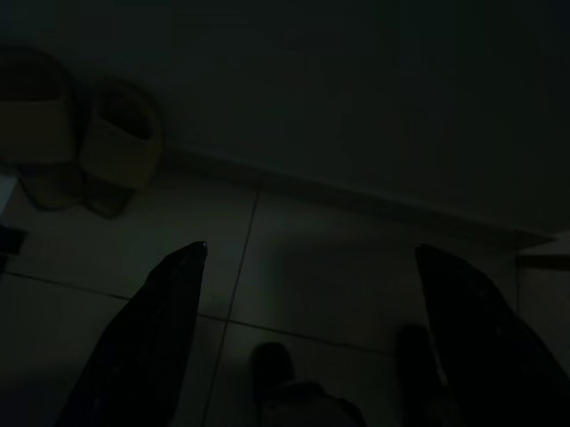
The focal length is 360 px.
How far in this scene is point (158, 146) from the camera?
0.520 m

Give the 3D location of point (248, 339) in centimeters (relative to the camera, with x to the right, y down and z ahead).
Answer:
(-7.3, 21.8, 61.9)

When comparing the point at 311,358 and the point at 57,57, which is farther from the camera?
the point at 311,358

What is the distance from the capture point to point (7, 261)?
599 millimetres

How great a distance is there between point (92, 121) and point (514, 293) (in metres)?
0.815

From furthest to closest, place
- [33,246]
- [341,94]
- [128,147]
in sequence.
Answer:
[33,246] → [128,147] → [341,94]

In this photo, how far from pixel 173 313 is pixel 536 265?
2.825 ft

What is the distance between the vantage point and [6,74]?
451 millimetres

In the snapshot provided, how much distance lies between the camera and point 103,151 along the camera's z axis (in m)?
0.501

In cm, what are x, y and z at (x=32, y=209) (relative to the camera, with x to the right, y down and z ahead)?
(-44.5, -0.5, 61.7)

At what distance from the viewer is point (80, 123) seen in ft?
1.701

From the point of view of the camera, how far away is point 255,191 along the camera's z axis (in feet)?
2.301

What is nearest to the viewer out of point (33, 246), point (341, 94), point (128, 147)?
point (341, 94)

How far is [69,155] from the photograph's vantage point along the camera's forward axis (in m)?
0.509

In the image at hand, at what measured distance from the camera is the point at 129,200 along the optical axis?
0.590 meters

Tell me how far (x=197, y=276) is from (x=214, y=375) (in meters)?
0.562

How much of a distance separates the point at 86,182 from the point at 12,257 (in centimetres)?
18.4

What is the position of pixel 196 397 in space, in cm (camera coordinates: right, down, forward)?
(-15.1, 29.7, 57.6)

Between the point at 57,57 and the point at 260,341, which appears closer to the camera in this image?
the point at 57,57

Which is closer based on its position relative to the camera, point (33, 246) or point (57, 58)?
point (57, 58)

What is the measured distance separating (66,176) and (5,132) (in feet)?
0.354

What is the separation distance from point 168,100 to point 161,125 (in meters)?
0.048

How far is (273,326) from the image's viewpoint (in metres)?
0.633
